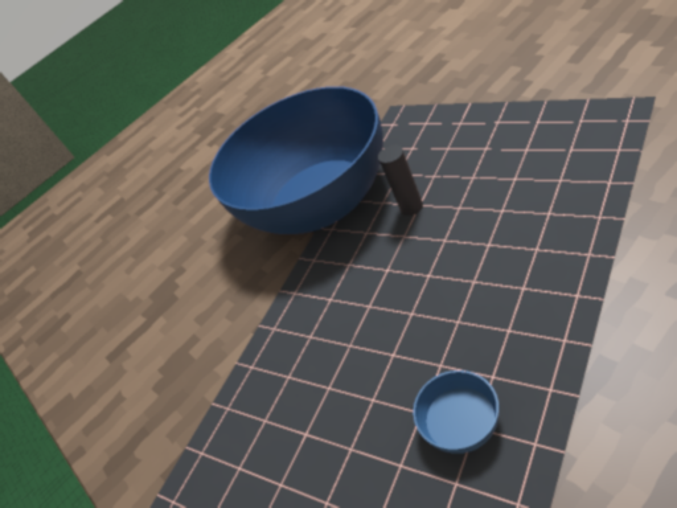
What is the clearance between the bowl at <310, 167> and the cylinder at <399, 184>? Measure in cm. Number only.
0.9
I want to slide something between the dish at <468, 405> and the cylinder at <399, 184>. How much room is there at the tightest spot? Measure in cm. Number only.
17.9
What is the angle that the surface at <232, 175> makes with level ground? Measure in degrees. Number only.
73
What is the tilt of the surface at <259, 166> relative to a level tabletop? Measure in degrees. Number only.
57
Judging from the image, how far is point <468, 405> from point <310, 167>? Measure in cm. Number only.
33.1
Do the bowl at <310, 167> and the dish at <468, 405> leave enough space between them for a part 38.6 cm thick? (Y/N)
N.
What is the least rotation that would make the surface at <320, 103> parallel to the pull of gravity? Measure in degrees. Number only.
10
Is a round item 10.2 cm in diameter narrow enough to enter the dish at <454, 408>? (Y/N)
N.
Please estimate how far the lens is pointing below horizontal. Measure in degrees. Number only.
42
